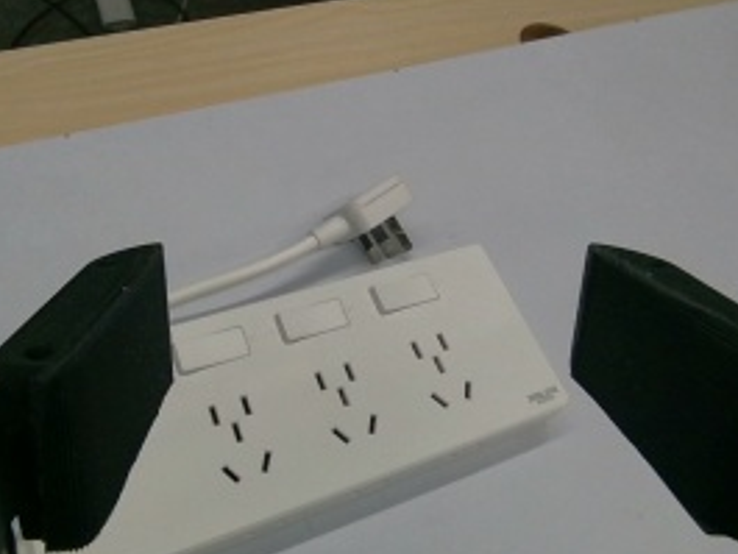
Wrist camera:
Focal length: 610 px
- Give the depth of the spot at pixel (26, 399) relative to the camera.
- 6.6 cm
- At what distance from the camera does the spot at pixel (182, 499) appear?
- 21.2 cm
- So how far away from us is the white power strip at (330, 410) in this picture?
- 23.7 cm
- What is the distance between the camera and the spot at pixel (650, 488)?
- 27.0 cm
- What is the Euclidean distance between the white power strip at (330, 410) and the spot at pixel (380, 193)?
- 10.4 cm
- I need to know: is the spot at pixel (65, 260) over 10 cm from the camera?
- yes
- Compute the depth of the spot at pixel (196, 483) in camera coordinates.
- 21.5 cm
